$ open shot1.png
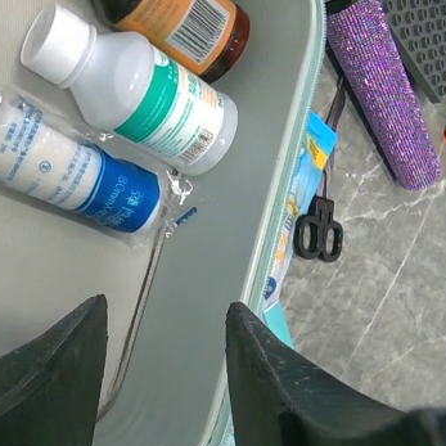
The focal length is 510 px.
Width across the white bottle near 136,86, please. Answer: 4.3 centimeters
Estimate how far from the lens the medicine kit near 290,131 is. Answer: 23.3 centimeters.
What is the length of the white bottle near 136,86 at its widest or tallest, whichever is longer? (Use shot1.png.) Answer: Looks like 10.3 centimeters.
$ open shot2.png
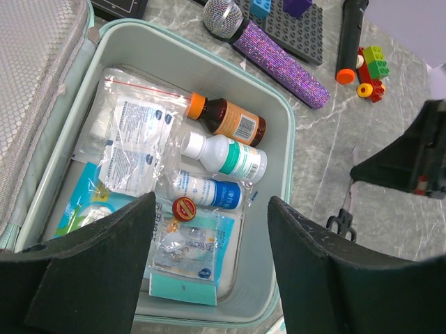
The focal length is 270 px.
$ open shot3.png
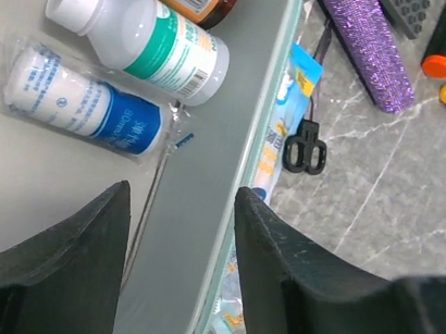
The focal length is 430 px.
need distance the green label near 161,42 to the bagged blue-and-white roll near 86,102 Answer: Around 5.0 centimeters.
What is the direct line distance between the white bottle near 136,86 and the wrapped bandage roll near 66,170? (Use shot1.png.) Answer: Close to 4.7 centimeters.
